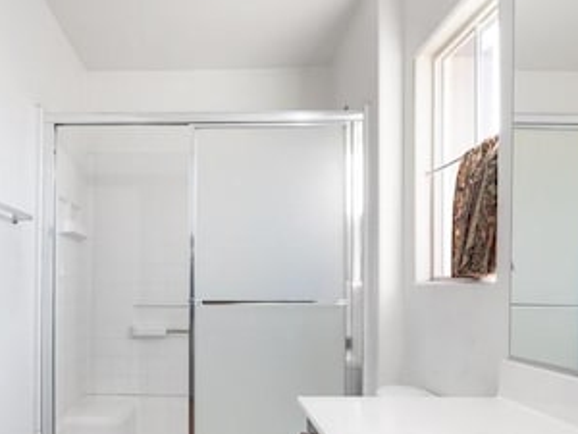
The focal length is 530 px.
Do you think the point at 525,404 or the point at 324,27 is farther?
the point at 324,27

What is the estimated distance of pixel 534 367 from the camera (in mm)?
1437

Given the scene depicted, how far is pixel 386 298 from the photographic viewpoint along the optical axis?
2357 millimetres

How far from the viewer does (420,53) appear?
2.28 metres

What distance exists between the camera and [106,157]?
2980 millimetres

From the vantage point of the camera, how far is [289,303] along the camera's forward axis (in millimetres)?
2532

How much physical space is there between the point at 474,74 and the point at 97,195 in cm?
193

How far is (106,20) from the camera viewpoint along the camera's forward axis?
9.27 ft

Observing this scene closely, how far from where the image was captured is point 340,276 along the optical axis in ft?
8.42

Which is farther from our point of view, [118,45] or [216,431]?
[118,45]

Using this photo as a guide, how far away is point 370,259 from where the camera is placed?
2.48m

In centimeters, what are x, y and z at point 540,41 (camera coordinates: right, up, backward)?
(59, 41, -149)

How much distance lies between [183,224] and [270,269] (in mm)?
554

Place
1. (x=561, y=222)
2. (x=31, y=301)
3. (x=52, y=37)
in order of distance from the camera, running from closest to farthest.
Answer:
(x=561, y=222)
(x=31, y=301)
(x=52, y=37)

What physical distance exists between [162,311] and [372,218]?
1.27 metres

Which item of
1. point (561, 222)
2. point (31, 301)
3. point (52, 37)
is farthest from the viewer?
point (52, 37)

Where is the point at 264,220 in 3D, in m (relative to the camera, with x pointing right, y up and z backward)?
(-0.13, -0.03, -2.58)

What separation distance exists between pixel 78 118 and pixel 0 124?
1.82 feet

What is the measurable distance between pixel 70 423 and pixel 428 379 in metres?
1.74

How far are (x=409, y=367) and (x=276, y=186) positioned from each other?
102 centimetres

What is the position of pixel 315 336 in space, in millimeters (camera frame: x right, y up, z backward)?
(111, -574, -2531)

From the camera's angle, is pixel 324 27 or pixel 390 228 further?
pixel 324 27

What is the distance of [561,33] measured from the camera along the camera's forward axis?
142 cm
